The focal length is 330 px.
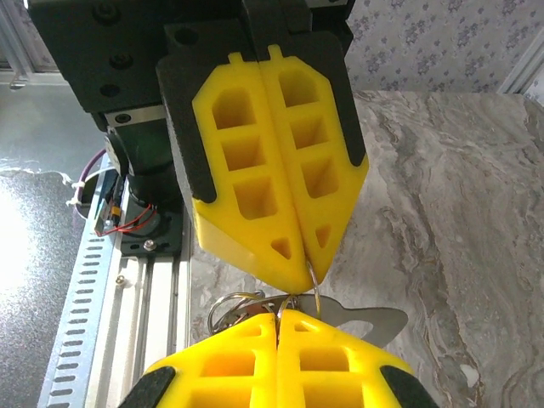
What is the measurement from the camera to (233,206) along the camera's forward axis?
0.269 feet

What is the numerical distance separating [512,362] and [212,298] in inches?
13.16

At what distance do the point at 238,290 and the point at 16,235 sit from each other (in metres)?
0.273

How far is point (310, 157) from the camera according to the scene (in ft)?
0.291

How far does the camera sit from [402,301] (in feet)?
1.282

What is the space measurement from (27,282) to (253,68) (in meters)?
0.399

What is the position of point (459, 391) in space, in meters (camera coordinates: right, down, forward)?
(0.190, 0.191, 0.334)

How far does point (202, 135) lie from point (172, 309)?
0.319 metres

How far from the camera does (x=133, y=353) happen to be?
1.072ft

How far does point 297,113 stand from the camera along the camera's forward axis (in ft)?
0.290

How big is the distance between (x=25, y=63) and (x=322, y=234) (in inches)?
27.79

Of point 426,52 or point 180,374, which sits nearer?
point 180,374

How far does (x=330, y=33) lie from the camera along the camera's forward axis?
94 mm

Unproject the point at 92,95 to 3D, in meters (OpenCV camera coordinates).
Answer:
(-0.058, -0.035, 0.105)

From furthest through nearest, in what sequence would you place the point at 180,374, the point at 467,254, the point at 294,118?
the point at 467,254 > the point at 294,118 > the point at 180,374

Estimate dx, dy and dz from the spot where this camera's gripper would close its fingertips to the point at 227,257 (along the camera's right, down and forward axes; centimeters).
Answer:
(-1.4, -2.0, 0.2)

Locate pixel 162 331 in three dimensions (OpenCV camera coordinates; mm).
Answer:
(-114, 131, 343)

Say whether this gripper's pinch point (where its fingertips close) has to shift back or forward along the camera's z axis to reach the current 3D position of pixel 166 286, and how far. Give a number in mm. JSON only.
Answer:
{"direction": "forward", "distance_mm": 280}

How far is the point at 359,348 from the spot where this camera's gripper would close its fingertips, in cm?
2.9

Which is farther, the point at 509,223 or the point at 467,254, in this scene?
the point at 509,223

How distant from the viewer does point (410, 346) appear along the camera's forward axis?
0.358 meters

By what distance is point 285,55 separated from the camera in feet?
0.292

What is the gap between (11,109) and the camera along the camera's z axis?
1.716 ft

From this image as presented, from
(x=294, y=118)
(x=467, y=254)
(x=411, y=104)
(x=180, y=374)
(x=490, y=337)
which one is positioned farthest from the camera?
(x=411, y=104)

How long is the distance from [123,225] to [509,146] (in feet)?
2.165

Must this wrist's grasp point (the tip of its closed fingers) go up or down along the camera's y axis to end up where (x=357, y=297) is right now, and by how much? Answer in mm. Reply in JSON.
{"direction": "down", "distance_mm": 74}
